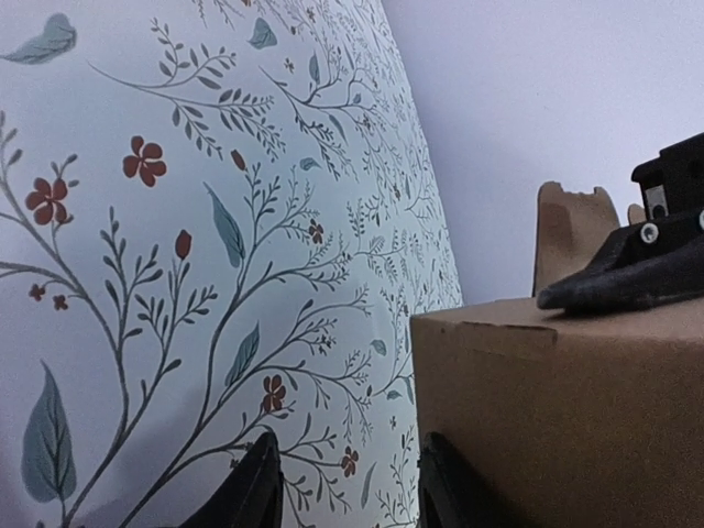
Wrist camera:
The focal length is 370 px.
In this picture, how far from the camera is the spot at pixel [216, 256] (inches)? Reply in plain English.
Measured from the camera, the spot at pixel [216, 256] is 4.9 inches away.
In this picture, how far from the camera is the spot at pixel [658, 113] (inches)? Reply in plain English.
Measured from the camera, the spot at pixel [658, 113] is 18.5 inches away.
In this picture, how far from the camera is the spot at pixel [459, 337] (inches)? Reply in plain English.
Measured from the camera, the spot at pixel [459, 337] is 2.9 inches away.
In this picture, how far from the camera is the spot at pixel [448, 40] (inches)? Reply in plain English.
Measured from the camera, the spot at pixel [448, 40] is 23.3 inches away.
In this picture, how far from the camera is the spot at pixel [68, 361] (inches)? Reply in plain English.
Measured from the camera, the spot at pixel [68, 361] is 2.7 inches away.
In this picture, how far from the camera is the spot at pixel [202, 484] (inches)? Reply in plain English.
Measured from the camera, the spot at pixel [202, 484] is 3.7 inches away.
